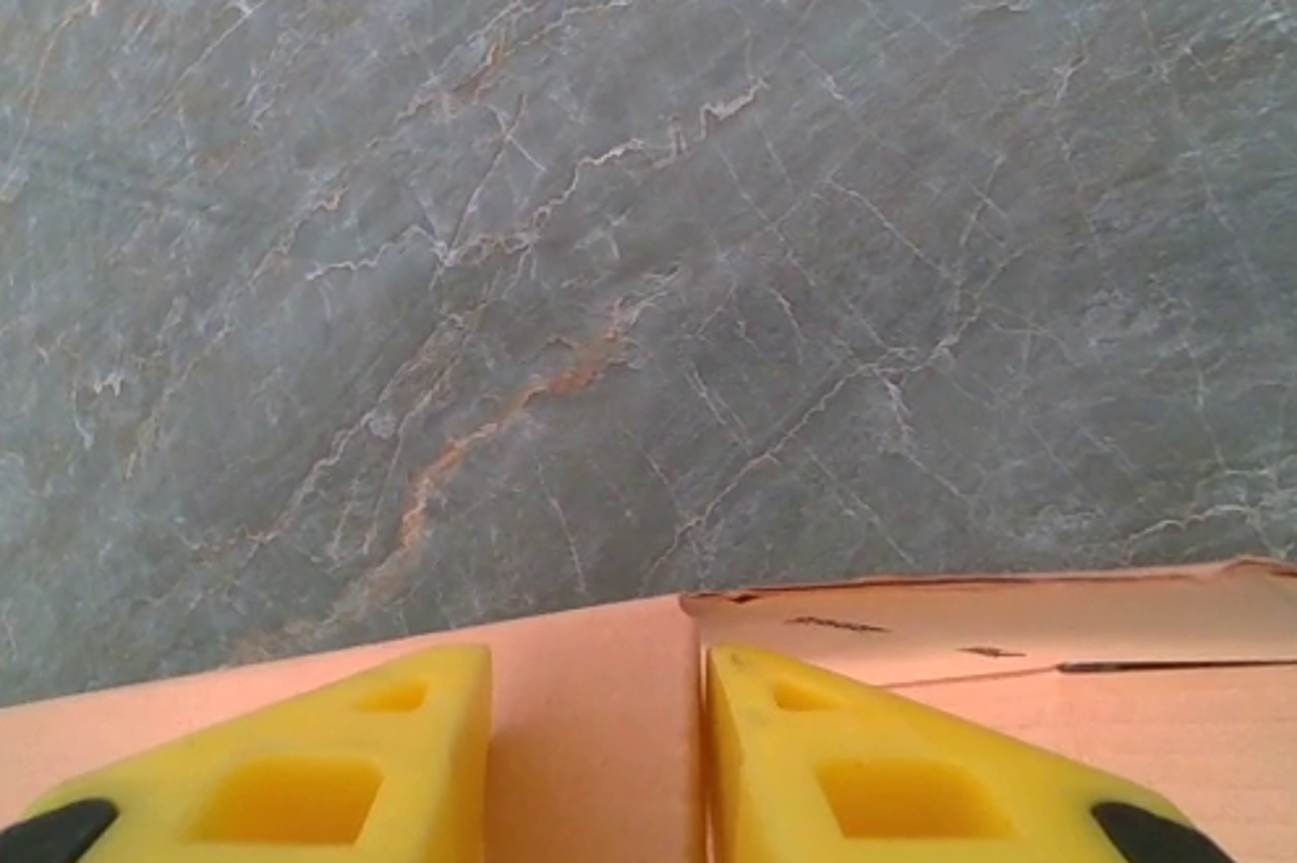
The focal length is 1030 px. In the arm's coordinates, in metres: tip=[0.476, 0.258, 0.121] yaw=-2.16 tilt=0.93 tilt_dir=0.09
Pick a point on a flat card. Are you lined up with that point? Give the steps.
Flat card: at (592, 762)
Going straight down, the gripper lands at: (605, 692)
Error right in the image ≈ 0.003 m
Error up in the image ≈ -0.005 m
Image right, in the arm's axes = (cos(yaw), sin(yaw)) = (cos(-2.16), sin(-2.16)) = (-0.556, -0.831)
Image up, in the arm's axes = (-sin(yaw), cos(yaw)) = (0.831, -0.556)
Move = error right × image right + error up × image up = 0.003 × (-0.556, -0.831) + (-0.005) × (0.831, -0.556) = (-0.006, 0.000) m
Goal = tip + move = (0.476, 0.258) + (-0.006, 0.000) = (0.470, 0.258) m
Length of the move = √((-0.006)² + 0.000²) = 0.006 m
Lined up (within 0.02 m)? 0.006 < 0.02, so yes
